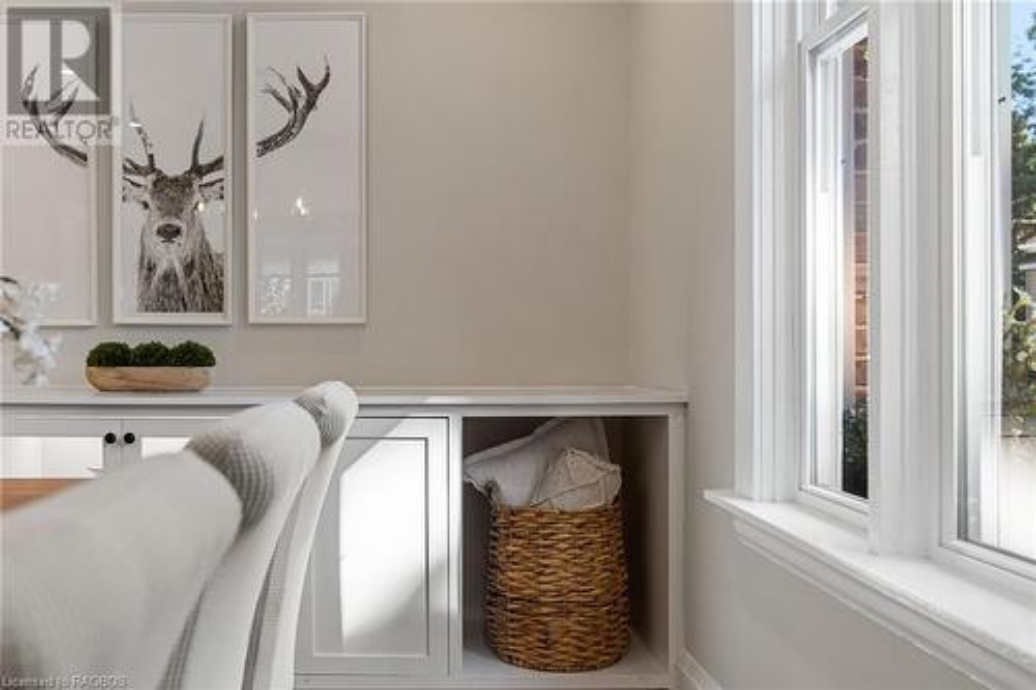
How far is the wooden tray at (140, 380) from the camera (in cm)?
275.0
